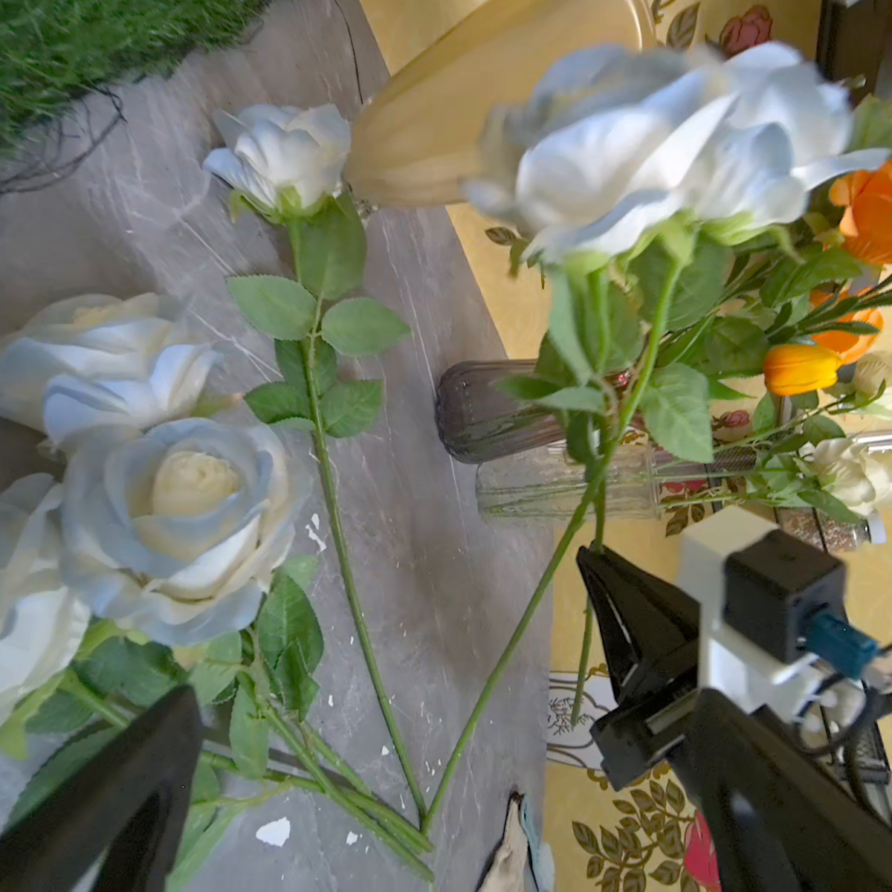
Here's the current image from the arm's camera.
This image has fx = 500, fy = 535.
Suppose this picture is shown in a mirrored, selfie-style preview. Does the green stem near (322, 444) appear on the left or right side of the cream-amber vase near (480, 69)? right
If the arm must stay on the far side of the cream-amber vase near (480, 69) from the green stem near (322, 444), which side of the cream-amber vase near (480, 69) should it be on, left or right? right
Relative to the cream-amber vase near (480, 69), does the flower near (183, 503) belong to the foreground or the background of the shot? the foreground
